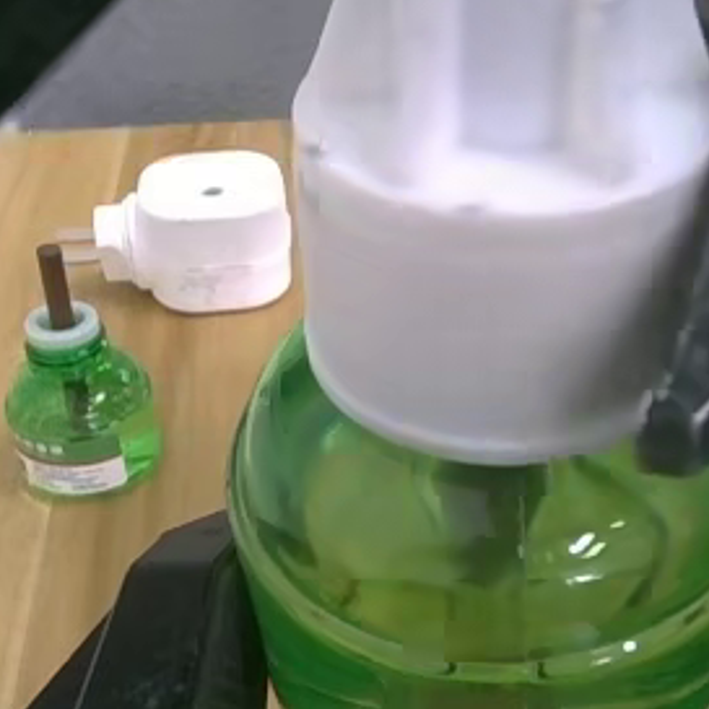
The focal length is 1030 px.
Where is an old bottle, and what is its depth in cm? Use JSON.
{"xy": [71, 411], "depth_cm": 30.6}
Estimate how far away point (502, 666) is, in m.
0.069
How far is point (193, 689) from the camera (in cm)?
6.5
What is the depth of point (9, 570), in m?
0.296
